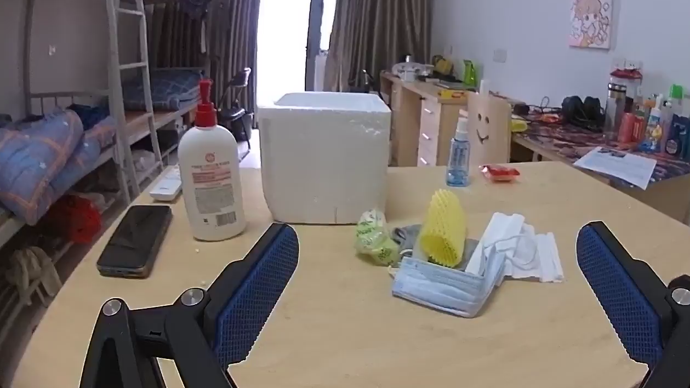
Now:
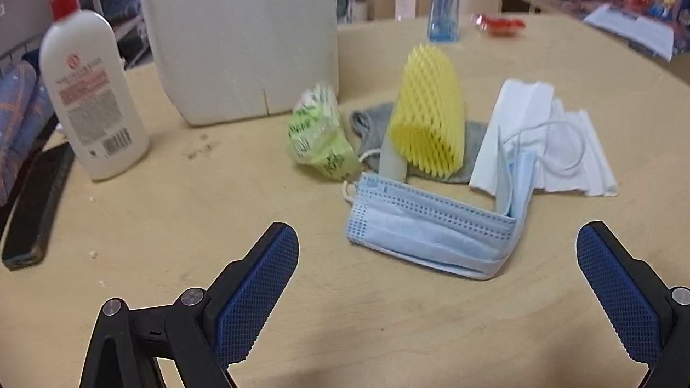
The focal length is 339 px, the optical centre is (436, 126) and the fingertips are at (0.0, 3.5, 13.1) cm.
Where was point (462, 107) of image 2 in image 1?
[464, 230]
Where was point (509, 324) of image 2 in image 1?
[482, 339]
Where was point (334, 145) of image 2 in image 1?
[386, 243]
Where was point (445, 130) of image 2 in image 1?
[452, 240]
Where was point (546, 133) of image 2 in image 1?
[516, 244]
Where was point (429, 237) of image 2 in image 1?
[439, 290]
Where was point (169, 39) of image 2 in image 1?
[276, 161]
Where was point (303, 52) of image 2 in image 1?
[365, 188]
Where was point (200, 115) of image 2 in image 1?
[287, 216]
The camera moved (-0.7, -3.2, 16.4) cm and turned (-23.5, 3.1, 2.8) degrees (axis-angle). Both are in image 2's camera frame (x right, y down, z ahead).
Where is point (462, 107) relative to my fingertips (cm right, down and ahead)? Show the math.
In image 1: (464, 230)
Lens distortion: too large to triangulate
Estimated depth ~ 26.2 cm
Right of the camera = (x - centre x) * depth / focal length = (462 - 436) * 26.2 / 339 = 2.0 cm
Down from the camera = (y - centre y) * depth / focal length = (107 - 126) * 26.2 / 339 = -1.5 cm
From the fingertips = (right, down, depth) - fingertips = (2.0, -1.5, 26.2) - (0.0, 3.5, 13.1) = (2.0, -5.0, 13.1) cm
Is that point where the fingertips would close? no
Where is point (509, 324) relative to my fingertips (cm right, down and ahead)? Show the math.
In image 1: (482, 339)
Lens distortion: too large to triangulate
Estimated depth ~ 15.2 cm
Right of the camera ~ 3.8 cm
Down from the camera ~ 10.3 cm
From the fingertips = (right, down, depth) - fingertips = (3.8, 10.3, 15.2) - (0.0, 3.5, 13.1) = (3.8, 6.8, 2.1) cm
Is that point where the fingertips would close? no
